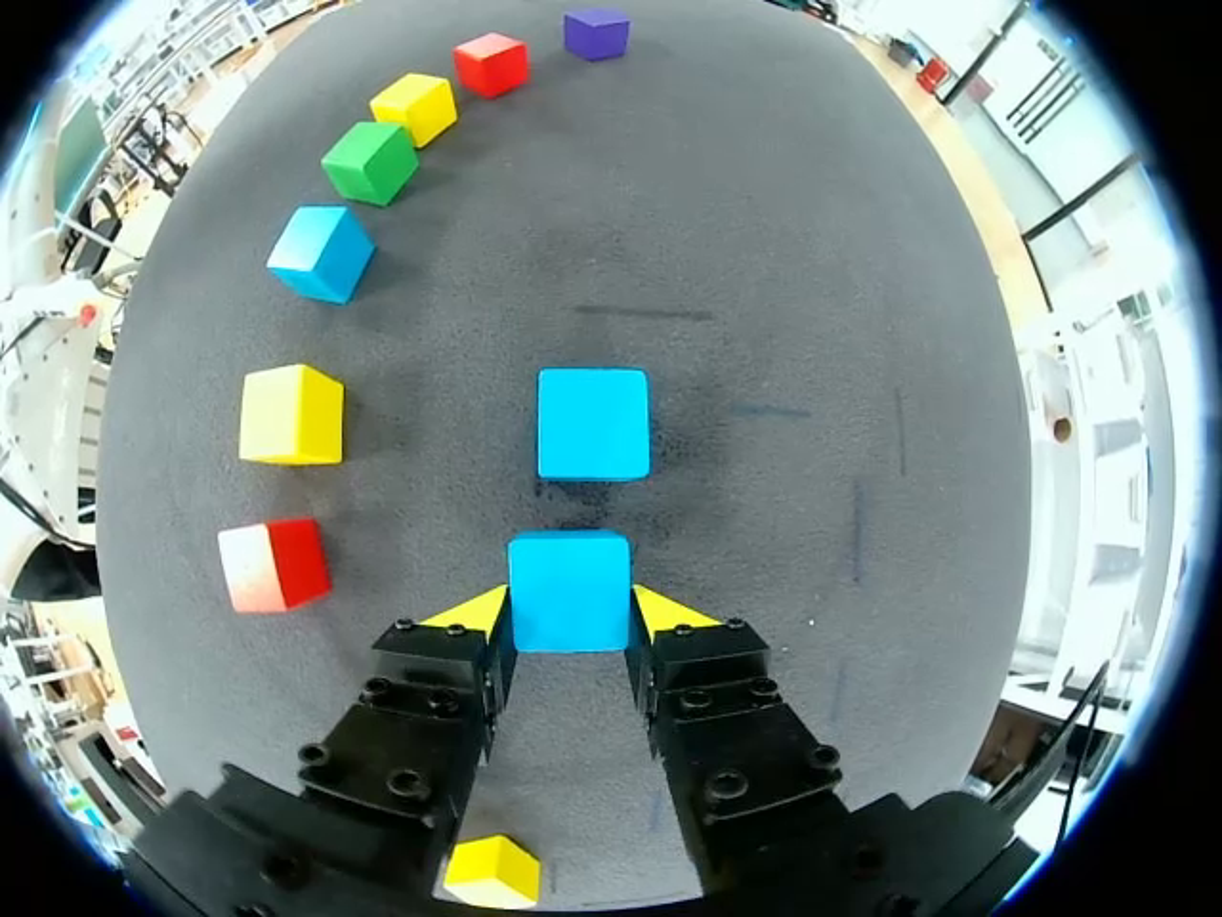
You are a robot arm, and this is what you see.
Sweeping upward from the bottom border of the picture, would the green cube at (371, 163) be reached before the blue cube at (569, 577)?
no
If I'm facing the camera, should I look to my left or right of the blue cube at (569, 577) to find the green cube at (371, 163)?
right
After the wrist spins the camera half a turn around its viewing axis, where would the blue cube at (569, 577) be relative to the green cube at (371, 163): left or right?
left
